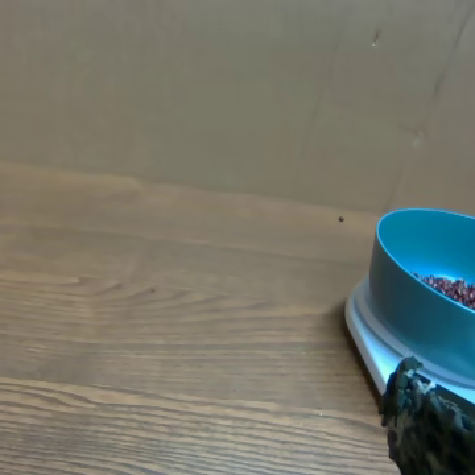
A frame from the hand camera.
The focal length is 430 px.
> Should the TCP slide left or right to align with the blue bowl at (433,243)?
Right.
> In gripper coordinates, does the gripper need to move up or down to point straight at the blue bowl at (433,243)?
Down.
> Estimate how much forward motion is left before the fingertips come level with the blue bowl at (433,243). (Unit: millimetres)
About 282 mm.
